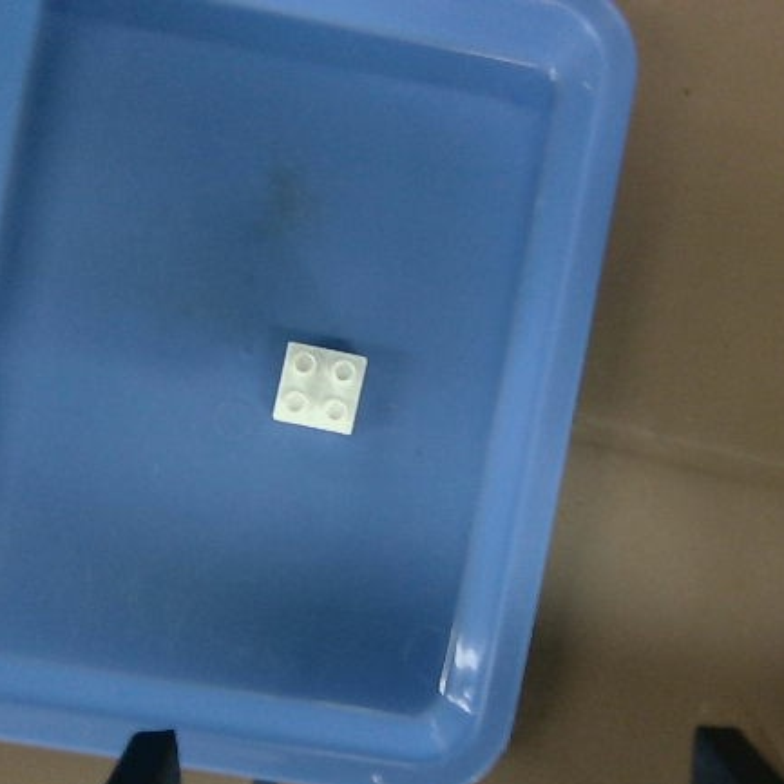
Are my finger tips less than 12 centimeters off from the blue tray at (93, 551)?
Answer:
Nope
